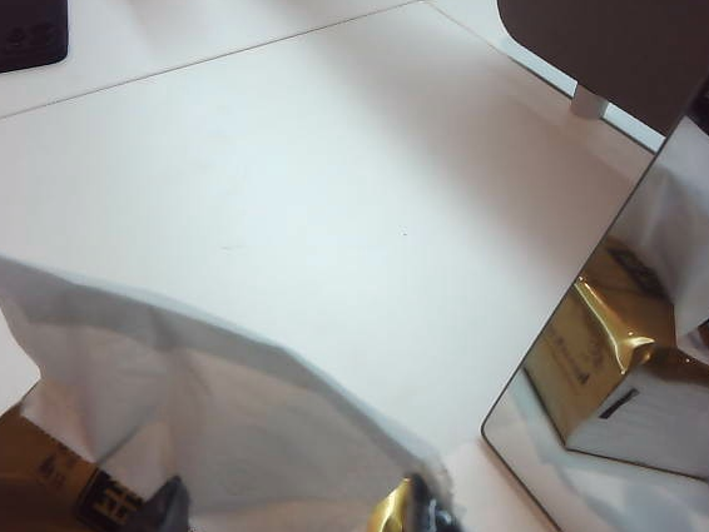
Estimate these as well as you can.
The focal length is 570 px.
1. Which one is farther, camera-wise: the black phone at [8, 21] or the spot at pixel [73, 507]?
the black phone at [8, 21]
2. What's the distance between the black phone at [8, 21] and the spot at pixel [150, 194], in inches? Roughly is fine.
10 in
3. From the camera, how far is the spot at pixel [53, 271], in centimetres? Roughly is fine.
30 cm
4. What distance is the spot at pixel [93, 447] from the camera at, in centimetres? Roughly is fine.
16 cm
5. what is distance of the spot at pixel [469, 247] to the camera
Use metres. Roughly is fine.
0.31 m
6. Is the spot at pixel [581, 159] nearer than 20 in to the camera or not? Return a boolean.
true
